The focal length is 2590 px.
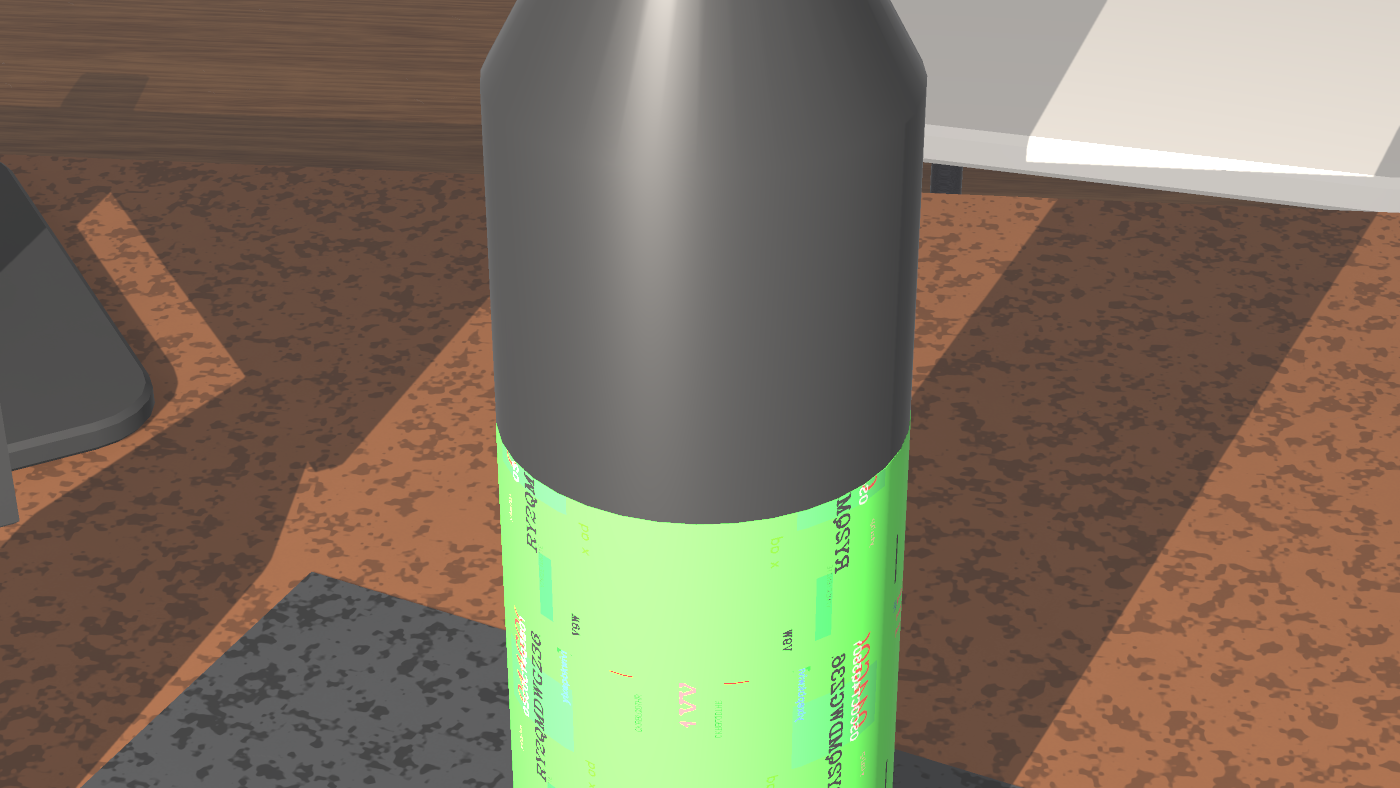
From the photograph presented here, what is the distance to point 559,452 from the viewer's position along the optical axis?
516 millimetres

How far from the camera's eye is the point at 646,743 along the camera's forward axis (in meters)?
0.543

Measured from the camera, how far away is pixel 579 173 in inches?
18.87

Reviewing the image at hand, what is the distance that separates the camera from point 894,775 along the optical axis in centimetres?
68.7

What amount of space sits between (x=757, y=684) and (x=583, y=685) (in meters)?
0.037

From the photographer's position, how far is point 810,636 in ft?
1.753

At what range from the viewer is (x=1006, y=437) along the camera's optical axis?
2.725 feet

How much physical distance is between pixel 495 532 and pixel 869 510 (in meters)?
0.273

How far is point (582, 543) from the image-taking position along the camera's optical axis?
0.524 metres

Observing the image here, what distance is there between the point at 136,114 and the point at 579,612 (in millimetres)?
2495

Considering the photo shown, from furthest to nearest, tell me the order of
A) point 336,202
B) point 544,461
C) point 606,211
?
point 336,202 > point 544,461 > point 606,211

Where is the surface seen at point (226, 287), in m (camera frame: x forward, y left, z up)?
(0.915, 0.167, 0.038)

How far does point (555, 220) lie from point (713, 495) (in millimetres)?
64

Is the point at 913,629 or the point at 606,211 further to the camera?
the point at 913,629

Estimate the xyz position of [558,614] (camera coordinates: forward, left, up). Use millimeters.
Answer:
(539, 29, -46)

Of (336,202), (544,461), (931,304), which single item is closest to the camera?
(544,461)

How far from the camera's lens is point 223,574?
2.513 feet

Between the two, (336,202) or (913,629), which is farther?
(336,202)

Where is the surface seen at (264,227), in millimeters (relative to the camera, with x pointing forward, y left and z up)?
(954, 161, 61)

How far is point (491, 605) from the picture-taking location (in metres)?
0.753

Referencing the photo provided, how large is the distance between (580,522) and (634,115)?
0.091m

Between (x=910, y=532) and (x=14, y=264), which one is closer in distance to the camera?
(x=910, y=532)

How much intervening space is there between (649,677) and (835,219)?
0.109m
